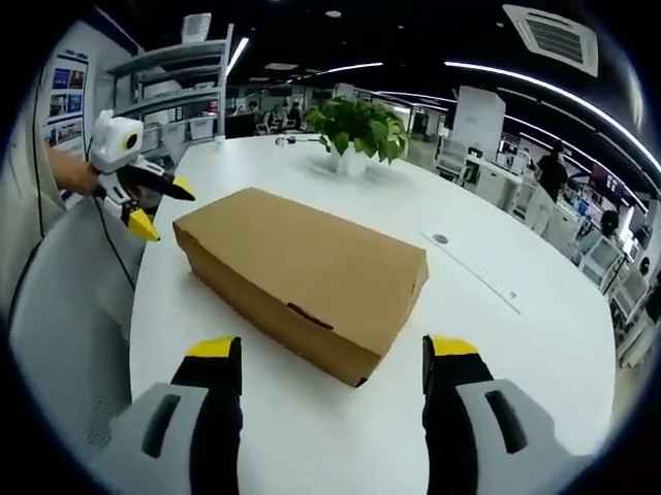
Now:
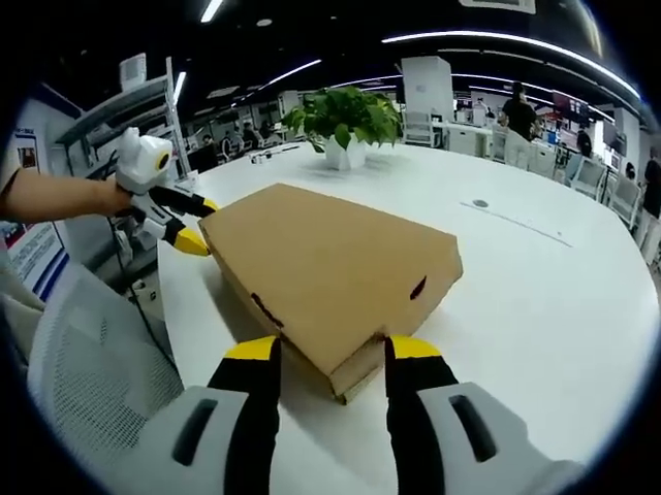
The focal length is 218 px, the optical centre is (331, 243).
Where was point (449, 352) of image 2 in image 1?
hidden
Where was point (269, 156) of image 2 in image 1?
[292, 141]
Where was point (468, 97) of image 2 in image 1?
[516, 143]
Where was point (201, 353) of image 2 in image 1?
[156, 271]
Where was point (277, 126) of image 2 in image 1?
hidden
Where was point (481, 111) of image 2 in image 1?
[522, 160]
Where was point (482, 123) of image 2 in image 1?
[519, 171]
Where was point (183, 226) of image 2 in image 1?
moved
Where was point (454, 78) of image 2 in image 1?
[507, 120]
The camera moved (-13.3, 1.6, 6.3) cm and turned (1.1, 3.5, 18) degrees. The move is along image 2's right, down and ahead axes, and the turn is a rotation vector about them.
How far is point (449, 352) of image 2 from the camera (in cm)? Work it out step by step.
Match in image 1: hidden, so can't triangulate
Depth by eye ≈ 16.9 cm
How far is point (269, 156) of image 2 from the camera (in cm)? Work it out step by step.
Match in image 1: (292, 141)
Lens distortion: too large to triangulate
Depth by eye ≈ 119.8 cm
